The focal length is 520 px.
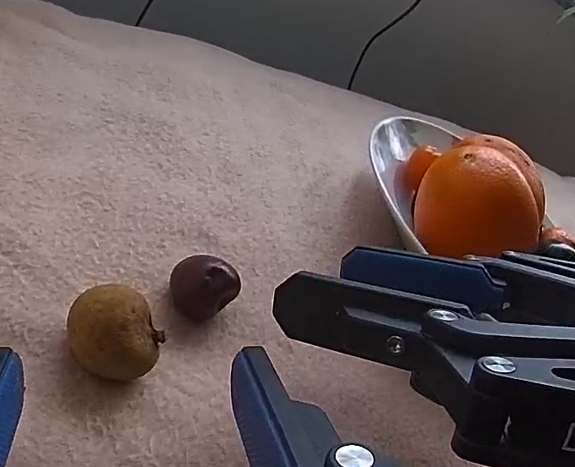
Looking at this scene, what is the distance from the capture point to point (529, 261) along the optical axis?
0.575 ft

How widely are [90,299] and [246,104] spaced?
7.53 inches

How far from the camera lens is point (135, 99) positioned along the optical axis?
25.7cm

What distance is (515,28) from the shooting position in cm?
58.6

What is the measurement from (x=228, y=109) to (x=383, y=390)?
175 mm

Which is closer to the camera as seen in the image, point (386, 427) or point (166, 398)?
point (166, 398)

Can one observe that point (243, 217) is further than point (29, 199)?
Yes

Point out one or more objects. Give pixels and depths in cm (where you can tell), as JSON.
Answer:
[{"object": "small yellow-brown fruit", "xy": [114, 332], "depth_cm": 13.8}, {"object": "floral plate", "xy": [386, 162]}, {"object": "small dark purple fruit", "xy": [203, 287], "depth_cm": 17.5}]

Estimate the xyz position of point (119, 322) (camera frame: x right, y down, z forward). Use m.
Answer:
(-0.046, 0.025, 0.139)

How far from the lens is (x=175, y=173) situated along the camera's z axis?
232 mm

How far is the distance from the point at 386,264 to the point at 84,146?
140 mm

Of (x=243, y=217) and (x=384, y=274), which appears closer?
(x=384, y=274)

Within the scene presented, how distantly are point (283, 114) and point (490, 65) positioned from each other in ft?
1.394

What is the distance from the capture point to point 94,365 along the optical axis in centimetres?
13.9

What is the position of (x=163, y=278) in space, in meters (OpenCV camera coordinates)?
(-0.045, 0.017, 0.187)

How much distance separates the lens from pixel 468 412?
9.4 cm

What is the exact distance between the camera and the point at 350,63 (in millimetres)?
545

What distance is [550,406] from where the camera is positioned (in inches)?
3.39
